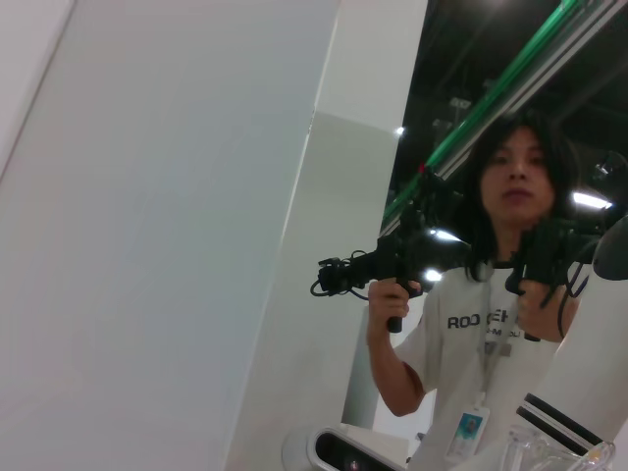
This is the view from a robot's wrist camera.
Q1. 120 cm — is the spot at pixel (158, 303) closer than that to the camera?
A1. Yes

Q2. Camera distance of the spot at pixel (323, 392)?
A2. About 184.2 cm

Q3. What's the straight distance from the spot at pixel (510, 374) over to the spot at pixel (494, 287)?
A3. About 18.9 cm

Q4. Estimate the distance between the camera and the spot at pixel (397, 395).
A4. About 108.8 cm

Q5. What's the range from the camera to the spot at pixel (510, 374)?
A5. About 93.5 cm

Q6. Give me the direct distance from the spot at pixel (278, 406) to the spot at pixel (359, 171).
A6. About 80.0 cm

Q7. Compare the depth of the spot at pixel (278, 406) and the spot at pixel (494, 287); which is closer to the camera?
A7. The spot at pixel (494, 287)

